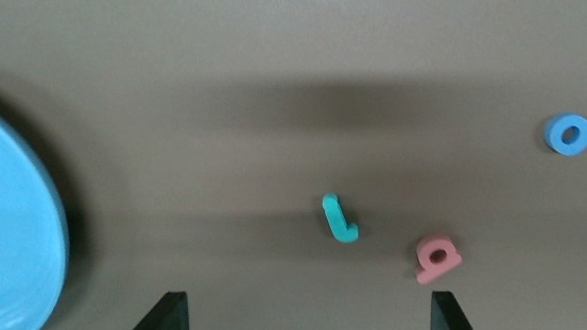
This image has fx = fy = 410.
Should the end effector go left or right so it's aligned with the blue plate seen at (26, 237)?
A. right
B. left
B
